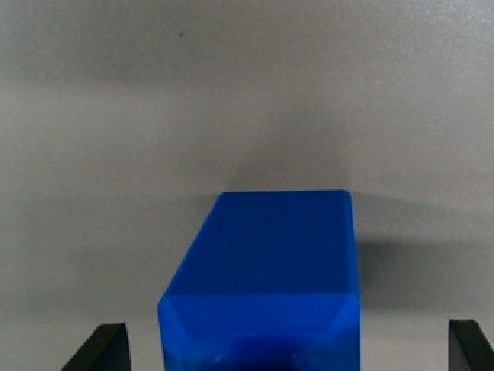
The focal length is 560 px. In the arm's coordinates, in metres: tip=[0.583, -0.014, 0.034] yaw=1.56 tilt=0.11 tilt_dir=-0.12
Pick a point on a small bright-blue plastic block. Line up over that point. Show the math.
Small bright-blue plastic block: pixel (259, 309)
Spot straight below the gripper: (293, 320)
Error right in the picture: about -0.005 m
Error up in the picture: about 0.020 m
Picture right, in the arm's axes = (cos(yaw), sin(yaw)) = (cos(1.56), sin(1.56)) = (0.011, 1.000)
Picture up, in the arm's axes = (-sin(yaw), cos(yaw)) = (-1.000, 0.011)
Move = error right * picture right + error up * picture up = -0.005 * (0.011, 1.000) + 0.020 * (-1.000, 0.011) = (-0.020, -0.005) m
New position = tip + move = (0.583, -0.014) + (-0.020, -0.005) = (0.563, -0.019) m
Distance to move = sqrt((-0.020)^2 + (-0.005)^2) = 0.021 m
Lined up already (within 0.02 m)? 0.021 >= 0.02, so no
